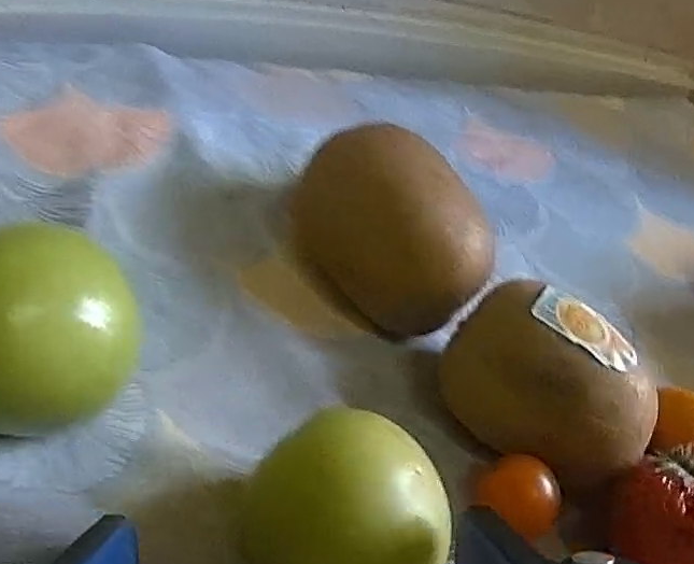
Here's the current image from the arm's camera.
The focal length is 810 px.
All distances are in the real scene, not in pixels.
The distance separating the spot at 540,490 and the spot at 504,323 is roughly 4.7 centimetres.
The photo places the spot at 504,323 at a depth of 21.9 centimetres.
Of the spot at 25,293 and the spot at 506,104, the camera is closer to the spot at 25,293.
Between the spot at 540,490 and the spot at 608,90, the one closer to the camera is the spot at 540,490.
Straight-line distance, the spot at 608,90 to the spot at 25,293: 42.4 centimetres.
